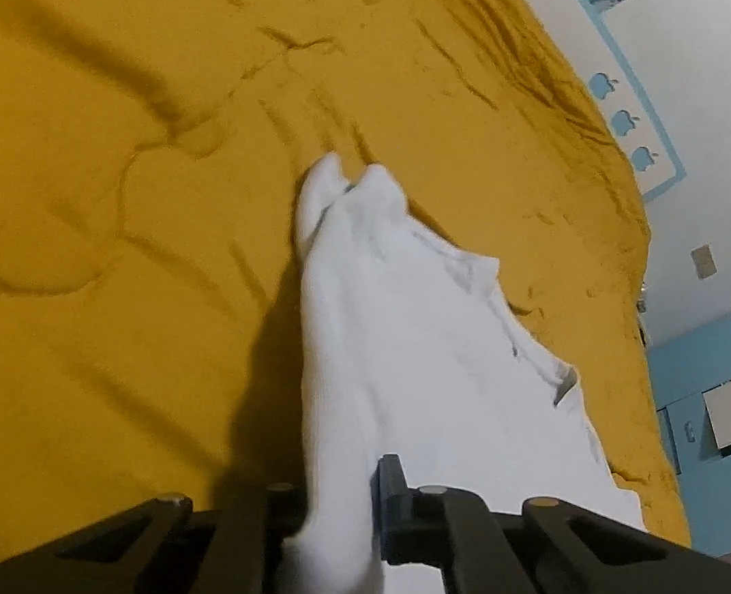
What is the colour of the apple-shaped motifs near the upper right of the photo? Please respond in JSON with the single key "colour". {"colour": "blue"}
Pixel [382, 38]: less than 40 cm from camera? No
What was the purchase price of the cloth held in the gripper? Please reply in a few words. The photo cannot show this.
How far does the camera sit from pixel [652, 361]? Around 216.2 cm
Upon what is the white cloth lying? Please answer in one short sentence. The white cloth is lying on a wrinkled mustard-yellow fabric.
Now find how far pixel [606, 33] is from the spot located at [13, 239]. Around 189.0 cm
From the camera's point of view, is pixel [161, 284] or the spot located at [13, 239] farther away? Pixel [161, 284]
